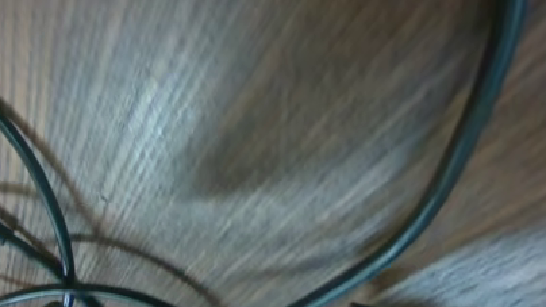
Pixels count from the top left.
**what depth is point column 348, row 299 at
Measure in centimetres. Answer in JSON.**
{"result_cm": 11}

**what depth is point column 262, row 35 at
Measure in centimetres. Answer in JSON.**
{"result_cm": 8}

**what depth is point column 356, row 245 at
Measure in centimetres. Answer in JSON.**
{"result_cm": 10}

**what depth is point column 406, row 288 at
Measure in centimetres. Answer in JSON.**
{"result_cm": 10}

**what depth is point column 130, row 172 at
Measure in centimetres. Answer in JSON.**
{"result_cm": 11}

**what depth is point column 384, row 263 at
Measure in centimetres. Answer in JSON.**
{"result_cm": 9}

